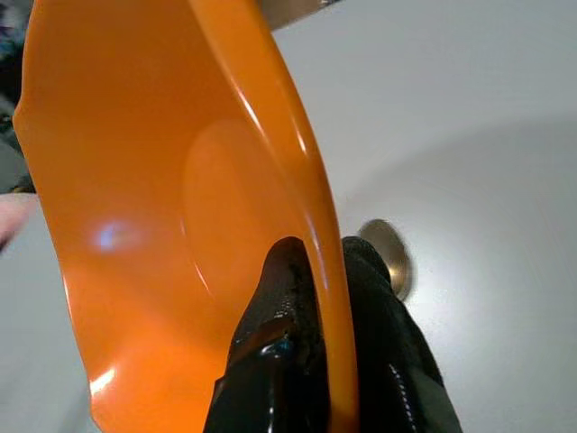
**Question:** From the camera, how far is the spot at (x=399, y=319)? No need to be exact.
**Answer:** 6 centimetres.

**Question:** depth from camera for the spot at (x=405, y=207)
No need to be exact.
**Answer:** 27 centimetres.

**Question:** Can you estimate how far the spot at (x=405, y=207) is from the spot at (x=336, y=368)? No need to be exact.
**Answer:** 23 centimetres.

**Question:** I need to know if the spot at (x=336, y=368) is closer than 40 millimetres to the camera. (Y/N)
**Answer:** N.

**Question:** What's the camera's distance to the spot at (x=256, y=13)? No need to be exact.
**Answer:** 6 centimetres.

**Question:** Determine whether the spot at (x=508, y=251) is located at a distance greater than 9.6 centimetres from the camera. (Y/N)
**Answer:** Y.

